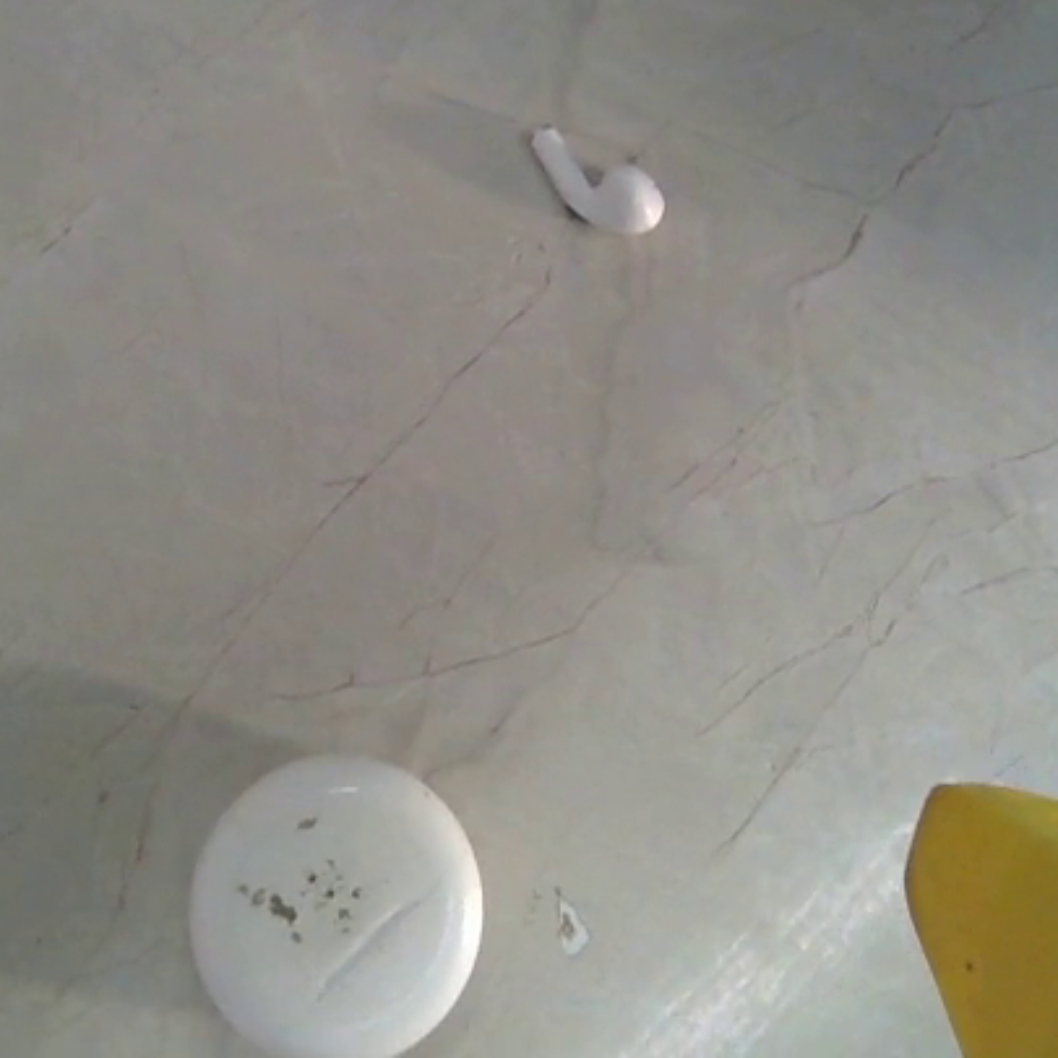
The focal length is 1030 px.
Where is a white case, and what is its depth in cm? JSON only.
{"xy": [337, 910], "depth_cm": 16.5}
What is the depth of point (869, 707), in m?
0.204
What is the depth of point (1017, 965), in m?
0.076
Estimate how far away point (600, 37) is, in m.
0.236
